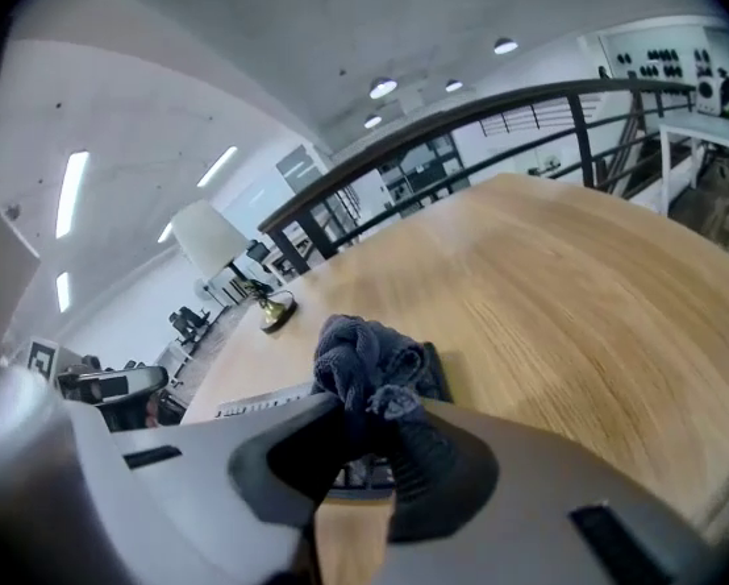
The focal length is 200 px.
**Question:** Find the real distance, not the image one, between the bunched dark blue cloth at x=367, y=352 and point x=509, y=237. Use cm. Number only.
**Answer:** 31.8

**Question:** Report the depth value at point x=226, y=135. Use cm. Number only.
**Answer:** 292.8

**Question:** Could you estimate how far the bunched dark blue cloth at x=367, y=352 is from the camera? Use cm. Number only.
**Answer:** 9.6

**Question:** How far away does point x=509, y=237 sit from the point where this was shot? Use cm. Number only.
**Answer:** 27.4

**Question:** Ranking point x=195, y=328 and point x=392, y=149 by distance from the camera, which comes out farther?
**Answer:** point x=195, y=328

